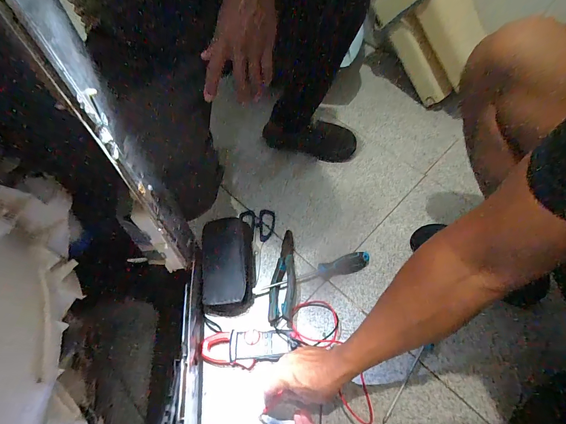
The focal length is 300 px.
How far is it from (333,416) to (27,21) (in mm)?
611

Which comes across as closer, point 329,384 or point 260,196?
point 329,384

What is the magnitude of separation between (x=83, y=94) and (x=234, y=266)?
1.435ft

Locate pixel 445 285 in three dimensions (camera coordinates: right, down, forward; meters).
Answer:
(0.185, 0.084, 0.336)

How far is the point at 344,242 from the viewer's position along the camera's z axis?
0.678 meters

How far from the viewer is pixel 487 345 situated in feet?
1.779

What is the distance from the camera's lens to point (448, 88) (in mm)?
1194

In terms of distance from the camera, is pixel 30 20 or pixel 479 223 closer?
pixel 30 20

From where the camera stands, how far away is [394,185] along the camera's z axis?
2.537ft

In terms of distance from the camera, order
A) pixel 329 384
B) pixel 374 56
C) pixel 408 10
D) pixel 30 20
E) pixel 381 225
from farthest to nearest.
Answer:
pixel 374 56, pixel 408 10, pixel 381 225, pixel 329 384, pixel 30 20

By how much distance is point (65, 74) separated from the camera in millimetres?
226

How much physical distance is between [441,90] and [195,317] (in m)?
1.240

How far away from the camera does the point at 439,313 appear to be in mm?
344

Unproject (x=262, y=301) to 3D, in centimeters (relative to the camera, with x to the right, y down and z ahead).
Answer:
(-4.1, 18.3, 61.9)

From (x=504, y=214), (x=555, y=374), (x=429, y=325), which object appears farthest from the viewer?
(x=555, y=374)

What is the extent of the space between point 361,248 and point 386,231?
0.265ft

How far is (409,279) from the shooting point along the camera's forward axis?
0.361 metres

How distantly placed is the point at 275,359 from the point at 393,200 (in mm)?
466

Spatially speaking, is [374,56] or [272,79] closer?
[272,79]

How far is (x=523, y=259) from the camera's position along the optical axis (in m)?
0.299

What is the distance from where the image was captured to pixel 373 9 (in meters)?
0.785

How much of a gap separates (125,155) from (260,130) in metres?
0.517

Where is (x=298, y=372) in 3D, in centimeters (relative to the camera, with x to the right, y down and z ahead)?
(2.3, 23.6, 44.1)
